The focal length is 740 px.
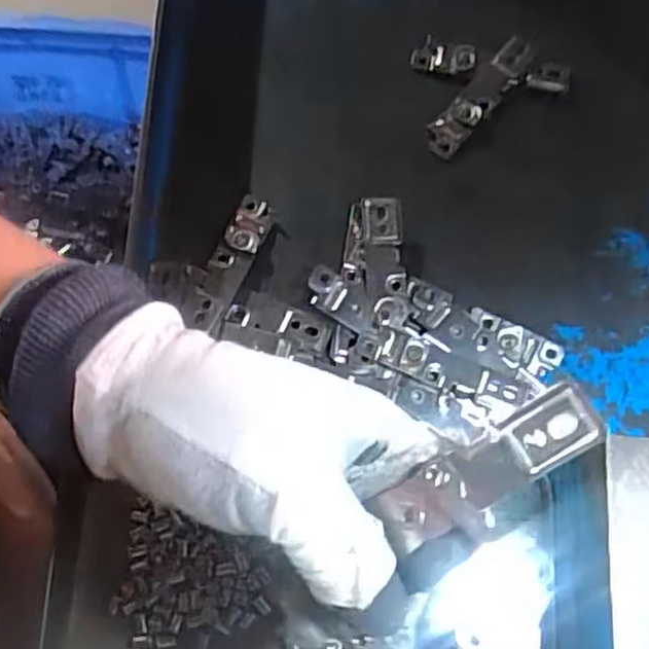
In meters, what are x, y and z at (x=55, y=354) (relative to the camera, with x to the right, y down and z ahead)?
(-0.080, 0.010, 0.214)

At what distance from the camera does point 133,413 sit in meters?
0.20

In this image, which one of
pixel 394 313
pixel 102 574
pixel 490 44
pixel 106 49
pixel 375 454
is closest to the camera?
pixel 375 454

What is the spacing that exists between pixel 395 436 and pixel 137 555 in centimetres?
12.6

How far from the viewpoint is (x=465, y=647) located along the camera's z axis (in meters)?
0.28

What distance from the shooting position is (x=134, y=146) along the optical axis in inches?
35.87

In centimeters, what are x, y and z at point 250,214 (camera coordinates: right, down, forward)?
(-4.0, -5.4, 39.4)

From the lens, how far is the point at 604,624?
10.09 inches

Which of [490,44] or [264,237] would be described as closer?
[264,237]

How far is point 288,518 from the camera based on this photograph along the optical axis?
0.19m

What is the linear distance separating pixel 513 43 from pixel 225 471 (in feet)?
1.10

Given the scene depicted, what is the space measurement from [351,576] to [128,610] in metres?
0.12

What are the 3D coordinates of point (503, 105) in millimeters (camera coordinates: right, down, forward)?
(96, -116, 437)

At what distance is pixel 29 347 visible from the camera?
21.8cm

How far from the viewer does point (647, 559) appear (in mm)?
254

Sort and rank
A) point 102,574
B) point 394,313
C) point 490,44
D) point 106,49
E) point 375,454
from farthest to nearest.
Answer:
point 106,49, point 490,44, point 394,313, point 102,574, point 375,454

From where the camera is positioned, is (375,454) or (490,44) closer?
(375,454)

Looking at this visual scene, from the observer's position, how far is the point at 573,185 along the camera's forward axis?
16.69 inches

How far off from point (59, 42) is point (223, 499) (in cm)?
73.4

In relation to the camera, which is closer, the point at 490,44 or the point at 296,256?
the point at 296,256

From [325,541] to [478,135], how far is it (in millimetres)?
296

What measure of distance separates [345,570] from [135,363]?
0.275 feet

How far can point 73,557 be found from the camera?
0.28 meters
